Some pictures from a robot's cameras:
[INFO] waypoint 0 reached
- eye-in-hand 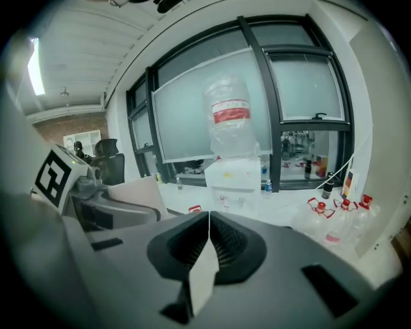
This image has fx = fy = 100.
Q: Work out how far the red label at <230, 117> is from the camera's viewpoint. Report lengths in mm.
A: 420
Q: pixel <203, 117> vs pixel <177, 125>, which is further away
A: pixel <177, 125>
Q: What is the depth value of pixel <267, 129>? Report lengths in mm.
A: 829
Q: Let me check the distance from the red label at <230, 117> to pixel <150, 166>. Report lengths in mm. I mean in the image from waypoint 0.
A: 2082
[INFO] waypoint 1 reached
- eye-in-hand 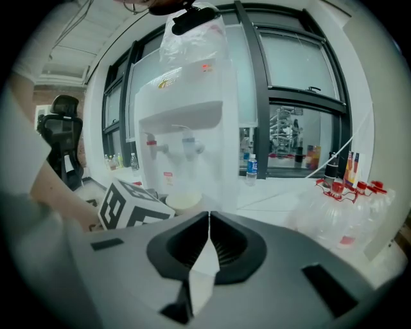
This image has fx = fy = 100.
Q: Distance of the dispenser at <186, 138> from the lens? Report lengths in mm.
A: 172
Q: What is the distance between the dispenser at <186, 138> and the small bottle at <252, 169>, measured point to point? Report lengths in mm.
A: 495
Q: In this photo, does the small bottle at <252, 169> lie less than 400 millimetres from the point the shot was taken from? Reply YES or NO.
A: NO.
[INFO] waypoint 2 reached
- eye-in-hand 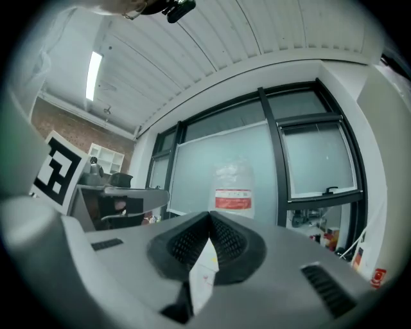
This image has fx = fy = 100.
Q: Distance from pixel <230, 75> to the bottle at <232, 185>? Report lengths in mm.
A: 1447
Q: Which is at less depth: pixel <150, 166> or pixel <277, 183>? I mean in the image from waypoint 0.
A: pixel <277, 183>
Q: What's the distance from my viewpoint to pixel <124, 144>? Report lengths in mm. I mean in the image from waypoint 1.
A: 1080
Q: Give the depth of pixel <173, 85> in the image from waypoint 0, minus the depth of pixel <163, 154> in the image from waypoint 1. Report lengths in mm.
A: 842
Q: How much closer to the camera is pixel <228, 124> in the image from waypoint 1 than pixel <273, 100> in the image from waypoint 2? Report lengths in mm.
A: 887
